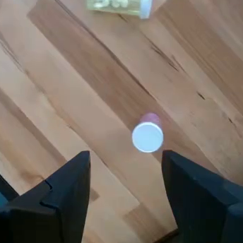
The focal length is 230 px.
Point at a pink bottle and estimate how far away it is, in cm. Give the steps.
Pixel: (147, 136)
Edges: (131, 133), (162, 133)
Size in pixels = 162 - 131 = 31 px
Real size ≈ 2.7 cm
Depth = focal length × real size / size in pixels = 230 × 2.7 / 31 = 20.0 cm
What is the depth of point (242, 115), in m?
0.234
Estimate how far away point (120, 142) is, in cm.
26.9
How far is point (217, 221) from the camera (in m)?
0.063
